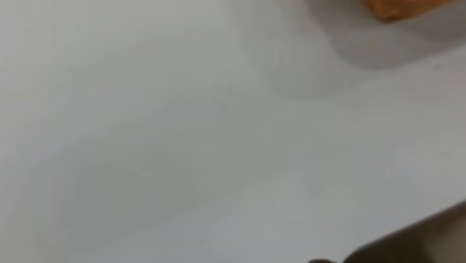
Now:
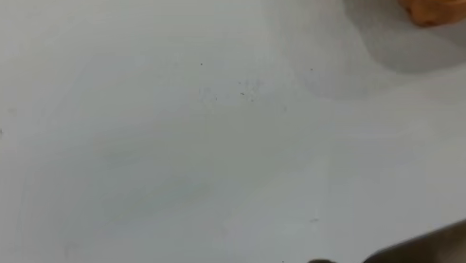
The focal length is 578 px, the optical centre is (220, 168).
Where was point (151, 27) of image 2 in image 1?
[118, 42]
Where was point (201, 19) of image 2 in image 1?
[168, 31]
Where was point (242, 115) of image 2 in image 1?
[217, 122]
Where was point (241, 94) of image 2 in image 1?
[214, 102]
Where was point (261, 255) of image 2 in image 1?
[246, 260]
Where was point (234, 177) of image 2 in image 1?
[213, 184]
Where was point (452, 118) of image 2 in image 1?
[421, 108]
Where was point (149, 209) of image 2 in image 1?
[130, 224]
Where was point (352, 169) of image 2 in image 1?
[329, 167]
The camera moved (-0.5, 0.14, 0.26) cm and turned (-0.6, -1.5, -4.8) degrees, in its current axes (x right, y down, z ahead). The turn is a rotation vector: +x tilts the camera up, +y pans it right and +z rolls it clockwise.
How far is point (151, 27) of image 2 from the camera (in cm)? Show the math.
In image 1: (118, 42)
Lens distortion: small
Corrected for the turn = (118, 42) rotated by (0.6, 1.5, 4.8) degrees = (144, 29)
Parallax in x = 144 − 151 = -7 px, too small to triangulate
Depth by eye ≈ 44.6 cm
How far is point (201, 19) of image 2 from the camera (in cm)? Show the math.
In image 1: (168, 31)
Lens distortion: small
Corrected for the turn = (168, 31) rotated by (0.6, 1.5, 4.8) degrees = (195, 22)
Parallax in x = 195 − 201 = -6 px, too small to triangulate
Depth by eye ≈ 45.0 cm
